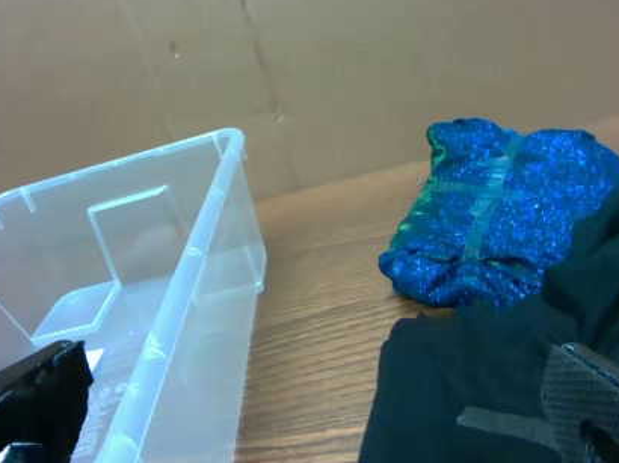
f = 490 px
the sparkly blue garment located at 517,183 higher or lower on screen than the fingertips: higher
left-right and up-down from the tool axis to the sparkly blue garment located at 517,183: right: 17 cm, down: 9 cm
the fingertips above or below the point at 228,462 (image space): above
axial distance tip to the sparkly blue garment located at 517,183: 30 cm
